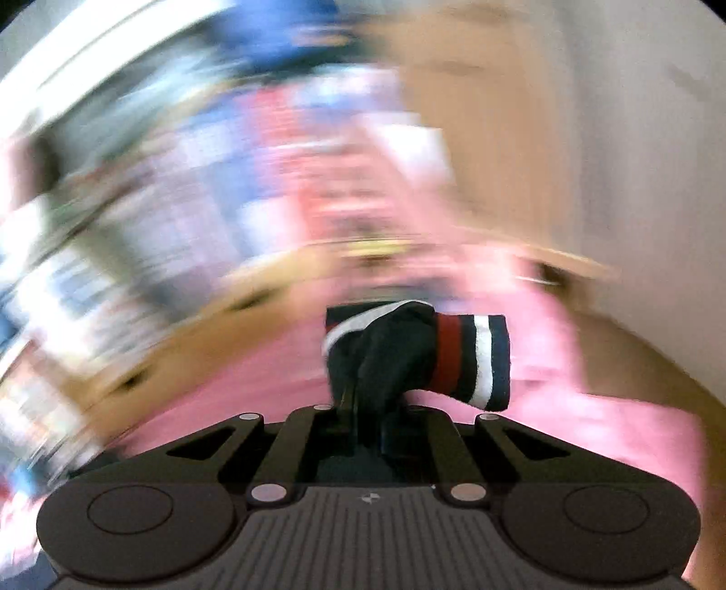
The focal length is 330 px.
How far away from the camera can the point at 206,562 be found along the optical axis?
0.034 metres

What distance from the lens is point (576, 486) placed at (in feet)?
0.161

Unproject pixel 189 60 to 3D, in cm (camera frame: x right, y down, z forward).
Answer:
(-21.1, -30.0, 28.6)

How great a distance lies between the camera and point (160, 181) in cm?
33.3

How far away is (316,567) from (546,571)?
32mm

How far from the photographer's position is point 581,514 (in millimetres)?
41

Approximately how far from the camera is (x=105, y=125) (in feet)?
0.962

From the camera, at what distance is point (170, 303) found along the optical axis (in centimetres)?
38.7

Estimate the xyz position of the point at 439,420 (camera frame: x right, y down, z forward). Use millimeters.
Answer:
(19, 28, 85)

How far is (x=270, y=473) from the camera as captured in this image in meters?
0.059

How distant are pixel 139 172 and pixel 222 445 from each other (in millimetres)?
407

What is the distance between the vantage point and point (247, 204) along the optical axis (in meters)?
0.376

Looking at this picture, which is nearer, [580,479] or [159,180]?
[580,479]

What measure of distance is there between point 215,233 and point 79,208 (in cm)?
21.4

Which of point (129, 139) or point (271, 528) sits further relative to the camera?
point (129, 139)

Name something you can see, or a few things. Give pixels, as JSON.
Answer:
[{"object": "pink blanket", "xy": [254, 386]}]

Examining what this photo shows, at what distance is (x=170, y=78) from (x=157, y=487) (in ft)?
1.445
